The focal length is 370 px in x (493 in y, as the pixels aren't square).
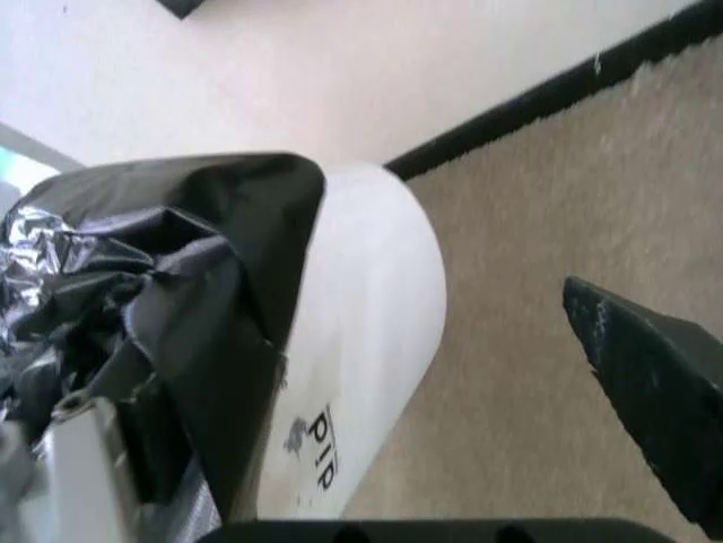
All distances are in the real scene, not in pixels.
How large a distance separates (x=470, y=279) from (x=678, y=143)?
28.5cm

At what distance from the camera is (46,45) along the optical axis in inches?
18.91

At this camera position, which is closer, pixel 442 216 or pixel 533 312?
pixel 533 312

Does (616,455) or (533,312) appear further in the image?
(533,312)

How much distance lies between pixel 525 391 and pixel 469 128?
0.31 metres

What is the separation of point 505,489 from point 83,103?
747mm

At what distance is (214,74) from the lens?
0.52 meters

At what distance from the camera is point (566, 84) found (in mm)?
510

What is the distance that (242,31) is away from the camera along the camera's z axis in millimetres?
464

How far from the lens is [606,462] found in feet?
1.39

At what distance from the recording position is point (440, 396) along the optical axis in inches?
22.38

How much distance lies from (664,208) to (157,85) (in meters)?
0.69

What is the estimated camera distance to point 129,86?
0.54 metres

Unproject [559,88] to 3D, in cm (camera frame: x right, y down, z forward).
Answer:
(28.9, -19.4, 51.7)

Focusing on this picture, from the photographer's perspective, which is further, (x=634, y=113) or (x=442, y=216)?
(x=442, y=216)

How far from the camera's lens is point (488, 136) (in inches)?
23.39

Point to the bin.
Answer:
(362, 361)

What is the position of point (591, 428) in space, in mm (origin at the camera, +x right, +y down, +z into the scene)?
(285, 142, 439)
